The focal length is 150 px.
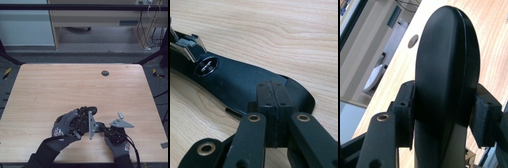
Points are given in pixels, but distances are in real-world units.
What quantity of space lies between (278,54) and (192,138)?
11.8cm

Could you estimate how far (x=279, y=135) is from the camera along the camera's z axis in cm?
7.4

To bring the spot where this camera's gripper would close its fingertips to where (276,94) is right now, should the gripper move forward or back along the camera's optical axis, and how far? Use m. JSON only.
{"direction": "back", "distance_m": 0.032}

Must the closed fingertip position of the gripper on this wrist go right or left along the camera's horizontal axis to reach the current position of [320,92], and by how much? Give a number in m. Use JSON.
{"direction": "right", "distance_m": 0.046}

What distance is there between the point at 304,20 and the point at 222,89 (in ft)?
0.469

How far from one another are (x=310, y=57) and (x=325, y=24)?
6.0 centimetres

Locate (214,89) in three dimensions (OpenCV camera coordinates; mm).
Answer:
(-36, 5, 138)

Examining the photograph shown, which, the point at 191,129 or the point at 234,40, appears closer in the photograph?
the point at 191,129

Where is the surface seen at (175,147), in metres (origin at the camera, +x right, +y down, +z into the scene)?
(-0.066, 0.053, 0.127)

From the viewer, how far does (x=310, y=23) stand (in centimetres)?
19.1

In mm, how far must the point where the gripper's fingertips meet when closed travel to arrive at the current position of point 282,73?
45

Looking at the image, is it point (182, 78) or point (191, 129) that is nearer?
point (191, 129)

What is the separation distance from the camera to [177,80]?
0.181 meters

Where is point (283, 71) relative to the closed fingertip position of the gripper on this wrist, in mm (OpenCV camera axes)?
(19, -19, 39)

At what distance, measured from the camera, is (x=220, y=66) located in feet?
0.507

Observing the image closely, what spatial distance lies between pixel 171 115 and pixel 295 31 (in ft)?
0.550

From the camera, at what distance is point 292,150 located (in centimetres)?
6.6

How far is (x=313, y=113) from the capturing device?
0.117 metres

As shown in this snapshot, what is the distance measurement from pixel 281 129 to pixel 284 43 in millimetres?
127

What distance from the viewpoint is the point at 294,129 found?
6.2 cm

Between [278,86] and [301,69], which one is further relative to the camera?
[301,69]

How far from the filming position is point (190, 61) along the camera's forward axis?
0.539ft

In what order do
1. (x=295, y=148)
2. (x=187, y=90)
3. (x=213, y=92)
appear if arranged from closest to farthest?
(x=295, y=148) < (x=213, y=92) < (x=187, y=90)

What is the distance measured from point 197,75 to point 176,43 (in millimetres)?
37

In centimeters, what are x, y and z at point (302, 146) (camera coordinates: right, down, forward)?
(1.8, 2.3, 5.5)

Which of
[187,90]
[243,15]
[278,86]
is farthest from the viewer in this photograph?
[243,15]

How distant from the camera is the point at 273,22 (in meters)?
0.213
